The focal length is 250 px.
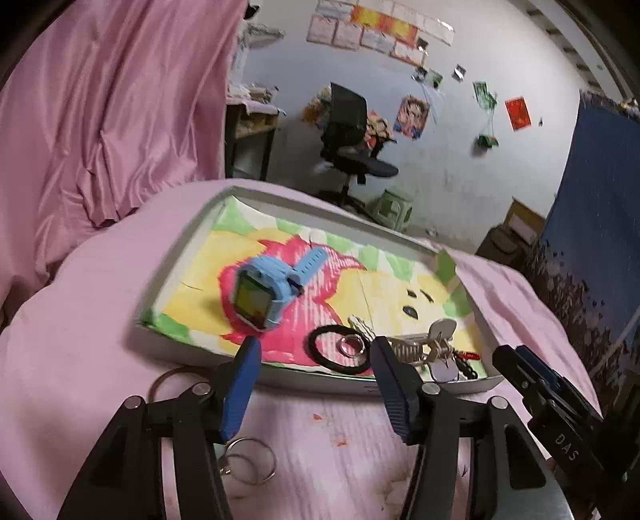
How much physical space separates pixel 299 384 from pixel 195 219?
0.181 metres

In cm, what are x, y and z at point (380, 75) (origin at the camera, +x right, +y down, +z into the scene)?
(49.8, -158.9, 138.4)

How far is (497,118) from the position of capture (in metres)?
1.442

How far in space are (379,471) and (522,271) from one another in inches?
57.39

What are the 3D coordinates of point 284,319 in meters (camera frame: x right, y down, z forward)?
(-0.027, 0.034, 0.204)

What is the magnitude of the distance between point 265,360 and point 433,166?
222.8 centimetres

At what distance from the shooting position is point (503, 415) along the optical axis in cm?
5.2

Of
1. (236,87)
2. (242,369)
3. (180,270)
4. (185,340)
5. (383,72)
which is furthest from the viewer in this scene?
(383,72)

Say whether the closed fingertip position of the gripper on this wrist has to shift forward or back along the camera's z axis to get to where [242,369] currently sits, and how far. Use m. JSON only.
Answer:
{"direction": "back", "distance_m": 0.044}

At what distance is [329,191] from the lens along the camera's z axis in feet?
6.316

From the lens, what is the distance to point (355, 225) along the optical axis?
1.178ft

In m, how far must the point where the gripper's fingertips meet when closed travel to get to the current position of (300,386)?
0.042

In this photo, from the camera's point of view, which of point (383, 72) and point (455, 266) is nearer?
point (455, 266)

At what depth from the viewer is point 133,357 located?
0.128 m

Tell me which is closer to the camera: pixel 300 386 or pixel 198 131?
pixel 300 386

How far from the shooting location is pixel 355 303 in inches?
9.85

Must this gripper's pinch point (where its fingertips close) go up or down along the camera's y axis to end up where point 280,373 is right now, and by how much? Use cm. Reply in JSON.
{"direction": "down", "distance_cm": 2.0}

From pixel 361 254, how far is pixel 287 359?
0.682 ft

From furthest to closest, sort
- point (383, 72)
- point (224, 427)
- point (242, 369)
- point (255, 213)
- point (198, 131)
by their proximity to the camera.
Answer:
point (383, 72) > point (198, 131) > point (255, 213) > point (242, 369) > point (224, 427)

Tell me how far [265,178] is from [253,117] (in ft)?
2.808

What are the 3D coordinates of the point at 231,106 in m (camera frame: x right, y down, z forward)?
(-0.290, -0.589, 0.651)

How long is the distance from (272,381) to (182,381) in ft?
0.197

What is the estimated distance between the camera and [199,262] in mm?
217

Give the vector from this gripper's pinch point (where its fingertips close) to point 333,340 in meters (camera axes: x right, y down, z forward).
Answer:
(0.015, 0.017, 0.074)

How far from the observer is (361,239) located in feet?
1.187

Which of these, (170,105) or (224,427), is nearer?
(224,427)

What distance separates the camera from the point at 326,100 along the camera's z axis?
1.536 meters
